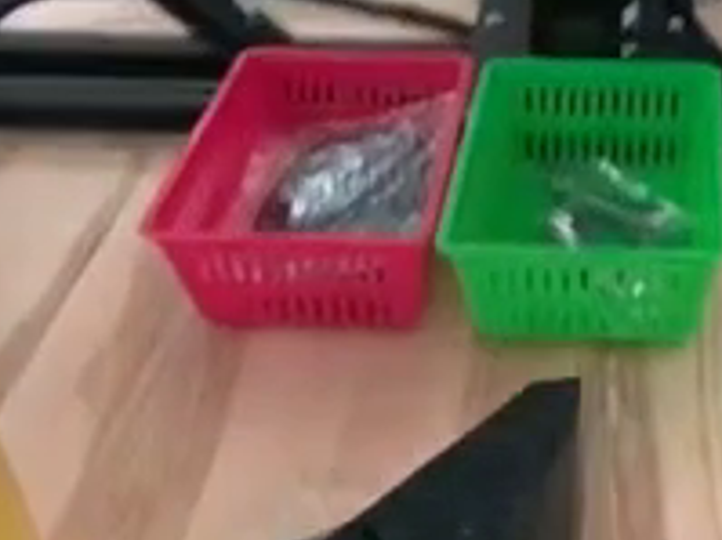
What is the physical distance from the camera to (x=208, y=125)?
21.70 inches

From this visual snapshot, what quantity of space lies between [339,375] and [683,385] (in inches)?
5.45

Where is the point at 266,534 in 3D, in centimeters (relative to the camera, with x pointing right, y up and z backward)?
(-3.0, -9.2, -43.2)

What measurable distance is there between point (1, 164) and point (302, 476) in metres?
0.281

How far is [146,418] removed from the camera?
0.487 metres

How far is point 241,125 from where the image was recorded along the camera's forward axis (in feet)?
1.907

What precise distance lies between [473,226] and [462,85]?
95mm

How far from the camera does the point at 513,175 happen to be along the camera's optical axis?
572 millimetres

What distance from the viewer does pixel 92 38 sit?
71.5cm

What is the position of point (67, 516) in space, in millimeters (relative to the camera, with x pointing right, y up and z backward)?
(-99, -86, -452)

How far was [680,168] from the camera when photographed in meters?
0.564

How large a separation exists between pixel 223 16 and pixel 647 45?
21.3 cm

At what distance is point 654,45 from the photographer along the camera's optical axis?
586 millimetres

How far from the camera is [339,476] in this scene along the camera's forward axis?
1.472 ft

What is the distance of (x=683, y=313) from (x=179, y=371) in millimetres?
204

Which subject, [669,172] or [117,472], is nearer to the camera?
[117,472]

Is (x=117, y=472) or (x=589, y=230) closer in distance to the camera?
(x=117, y=472)

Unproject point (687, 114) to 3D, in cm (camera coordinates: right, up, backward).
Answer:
(15.7, 7.6, -55.3)

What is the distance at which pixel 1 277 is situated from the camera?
57.0 centimetres

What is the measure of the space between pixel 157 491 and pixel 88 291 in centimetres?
13.0
